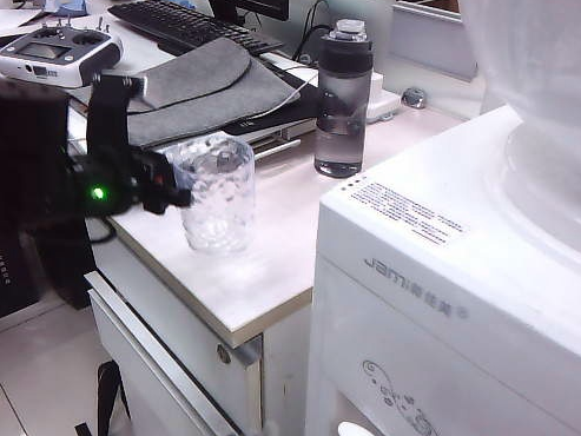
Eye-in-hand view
Point (30, 404) is how far from the camera in inches?
53.4 inches.
Order point (394, 256) and point (54, 48) by distance to the camera: which is closest?
Should be point (394, 256).
i need the depth for point (200, 37)
(in inches)
41.0 inches from the camera.
From where this photo was taken, how far away is point (13, 283) in inches?
The camera is 63.7 inches from point (13, 283).
